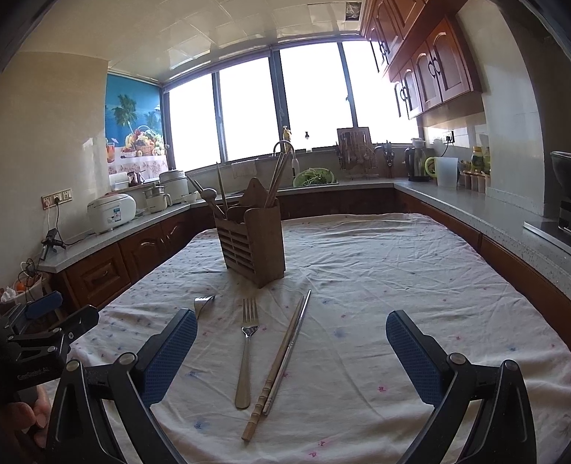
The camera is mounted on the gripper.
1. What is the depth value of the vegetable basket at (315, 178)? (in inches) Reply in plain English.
The camera sees the vegetable basket at (315, 178) at a depth of 63.5 in.
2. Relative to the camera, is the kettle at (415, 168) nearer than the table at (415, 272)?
no
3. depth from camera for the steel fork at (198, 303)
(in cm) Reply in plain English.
Relative to the camera, the steel fork at (198, 303) sits at a depth of 33.9 cm.
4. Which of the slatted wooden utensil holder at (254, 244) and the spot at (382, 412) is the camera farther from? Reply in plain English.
Given the slatted wooden utensil holder at (254, 244) and the spot at (382, 412), the farther one from the lens is the slatted wooden utensil holder at (254, 244).
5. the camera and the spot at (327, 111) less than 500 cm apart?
yes
